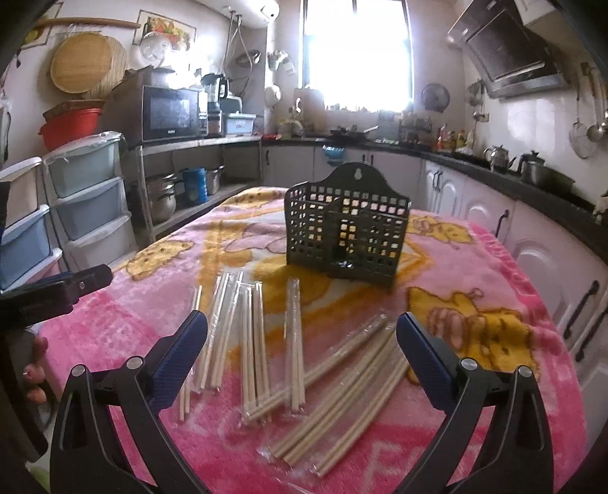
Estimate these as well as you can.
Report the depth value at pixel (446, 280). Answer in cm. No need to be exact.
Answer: 33
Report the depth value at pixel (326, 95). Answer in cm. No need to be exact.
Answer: 199
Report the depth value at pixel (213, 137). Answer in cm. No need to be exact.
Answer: 120
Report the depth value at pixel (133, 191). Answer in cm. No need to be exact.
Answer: 78
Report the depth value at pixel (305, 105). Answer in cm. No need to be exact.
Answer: 198
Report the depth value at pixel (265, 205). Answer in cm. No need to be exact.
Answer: 66
